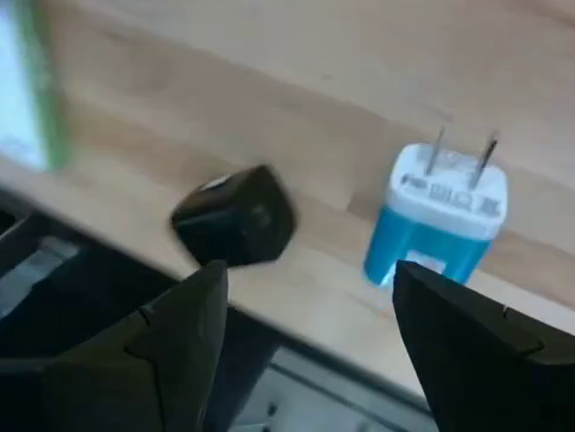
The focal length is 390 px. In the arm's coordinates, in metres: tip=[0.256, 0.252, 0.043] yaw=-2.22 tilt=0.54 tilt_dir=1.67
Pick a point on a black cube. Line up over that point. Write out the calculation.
Black cube: at (236, 216)
Going straight down, the gripper lands at: (366, 178)
Offset right in the picture: about -0.039 m
Offset up in the picture: about -0.010 m
Picture right, in the arm's axes = (cos(yaw), sin(yaw)) = (cos(-2.22), sin(-2.22)) = (-0.605, -0.797)
Picture up, in the arm's axes = (-sin(yaw), cos(yaw)) = (0.797, -0.605)
Move = offset right * picture right + offset up * picture up = -0.039 * (-0.605, -0.797) + (-0.010) * (0.797, -0.605) = (0.016, 0.037) m
Goal = tip + move = (0.256, 0.252) + (0.016, 0.037) = (0.272, 0.289) m
Length of the move = sqrt(0.016^2 + 0.037^2) = 0.040 m
Lined up before the move (within 0.02 m)? 0.040 >= 0.02, so no
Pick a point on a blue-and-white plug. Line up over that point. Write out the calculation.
Blue-and-white plug: at (439, 216)
Going straight down, the gripper lands at: (366, 178)
Offset right in the picture: about 0.027 m
Offset up in the picture: about 0.011 m, ignoring height (the point only appears below the landing spot because of the viewpoint)
Picture right, in the arm's axes = (cos(yaw), sin(yaw)) = (cos(-2.22), sin(-2.22)) = (-0.605, -0.797)
Picture up, in the arm's axes = (-sin(yaw), cos(yaw)) = (0.797, -0.605)
Move = offset right * picture right + offset up * picture up = 0.027 * (-0.605, -0.797) + 0.011 * (0.797, -0.605) = (-0.008, -0.028) m
Goal = tip + move = (0.256, 0.252) + (-0.008, -0.028) = (0.248, 0.224) m
Length of the move = sqrt((-0.008)^2 + (-0.028)^2) = 0.029 m
Lined up before the move (within 0.02 m)? 0.029 >= 0.02, so no
